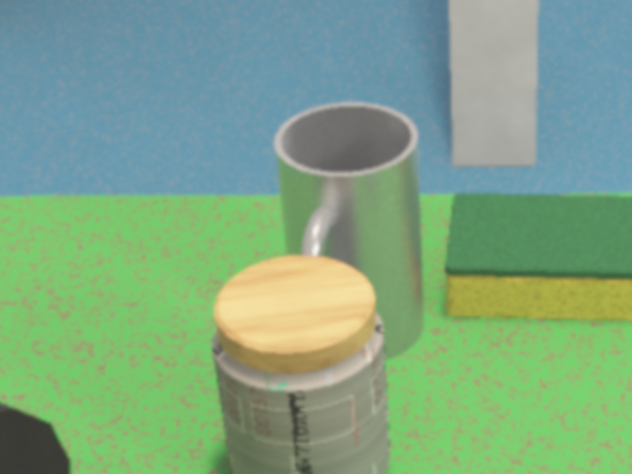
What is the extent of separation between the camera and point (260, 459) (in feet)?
2.156

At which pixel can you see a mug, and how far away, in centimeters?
(357,204), 70.6 centimeters

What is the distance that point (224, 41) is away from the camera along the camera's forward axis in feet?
8.254

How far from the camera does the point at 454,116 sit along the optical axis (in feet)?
6.877

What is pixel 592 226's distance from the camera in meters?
0.789
